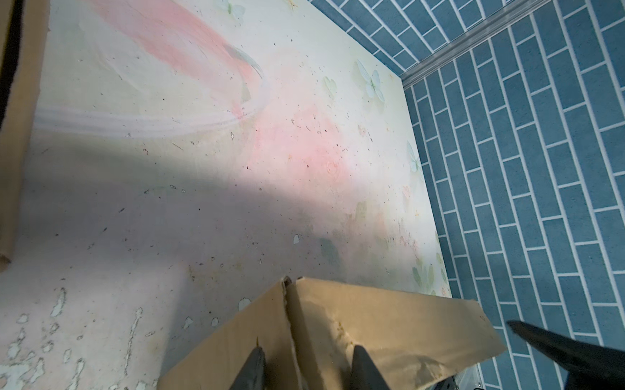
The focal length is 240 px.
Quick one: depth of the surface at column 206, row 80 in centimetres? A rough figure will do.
approximately 27 centimeters
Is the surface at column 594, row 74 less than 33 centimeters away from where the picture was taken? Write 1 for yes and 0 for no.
0
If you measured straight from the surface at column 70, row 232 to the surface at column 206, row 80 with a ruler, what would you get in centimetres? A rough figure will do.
approximately 19 centimeters
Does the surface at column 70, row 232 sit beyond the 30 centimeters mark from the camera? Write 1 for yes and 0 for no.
0
